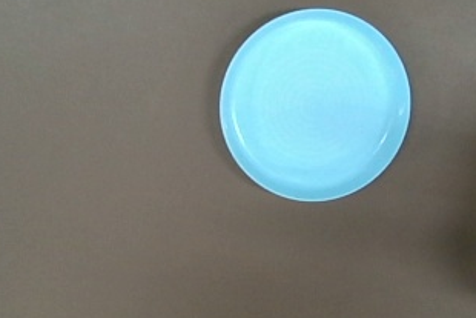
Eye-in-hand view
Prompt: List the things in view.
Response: A plate on a brownish-grey surface

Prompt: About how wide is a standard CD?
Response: A standard CD is about 12 centimetres across.

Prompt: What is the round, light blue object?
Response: A plate

Prompt: distance from camera to the blue plate at x=315, y=103?
Response: 0.588 metres.

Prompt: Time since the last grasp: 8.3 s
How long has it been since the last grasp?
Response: 8.3 s

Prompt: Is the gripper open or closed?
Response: The gripper can't be seen in this photo, so there's no way to tell.

Prompt: 0.08 metres wide hole, the blue plate at x=315, y=103 pass or not
Response: No.

